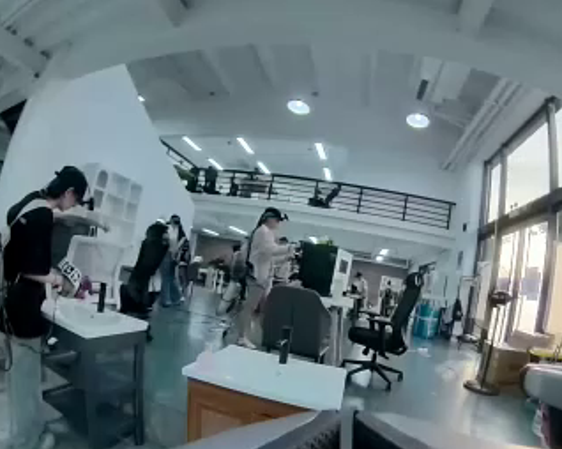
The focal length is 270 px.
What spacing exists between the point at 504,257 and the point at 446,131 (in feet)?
11.609

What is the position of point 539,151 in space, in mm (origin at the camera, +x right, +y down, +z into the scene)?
(4021, -1441, 3108)

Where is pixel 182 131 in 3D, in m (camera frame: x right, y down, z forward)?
(-2.583, -2.442, 7.121)

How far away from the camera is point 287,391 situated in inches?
33.92

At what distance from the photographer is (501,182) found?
4219mm

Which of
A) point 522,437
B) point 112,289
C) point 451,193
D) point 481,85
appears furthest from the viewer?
point 451,193

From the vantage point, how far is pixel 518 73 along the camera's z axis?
1.207 metres

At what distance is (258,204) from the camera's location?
666.7 centimetres

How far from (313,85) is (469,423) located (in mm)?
6846

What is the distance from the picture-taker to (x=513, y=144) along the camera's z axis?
4027 millimetres

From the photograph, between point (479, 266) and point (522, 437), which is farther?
point (479, 266)

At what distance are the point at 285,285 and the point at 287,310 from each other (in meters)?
0.153

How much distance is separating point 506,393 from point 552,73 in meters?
2.974

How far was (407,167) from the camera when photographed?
245.59 inches

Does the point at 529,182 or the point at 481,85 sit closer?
the point at 529,182

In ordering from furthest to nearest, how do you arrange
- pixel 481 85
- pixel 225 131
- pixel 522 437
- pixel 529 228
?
1. pixel 225 131
2. pixel 481 85
3. pixel 529 228
4. pixel 522 437

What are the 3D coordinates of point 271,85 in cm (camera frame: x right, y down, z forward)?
(-32.2, -331.9, 637.4)

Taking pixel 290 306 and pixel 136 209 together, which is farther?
pixel 136 209

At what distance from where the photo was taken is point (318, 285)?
7.865 feet

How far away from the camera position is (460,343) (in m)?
4.127

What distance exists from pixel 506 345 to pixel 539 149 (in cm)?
328.6

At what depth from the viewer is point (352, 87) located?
5781mm

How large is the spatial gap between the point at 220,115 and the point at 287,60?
7.523 ft
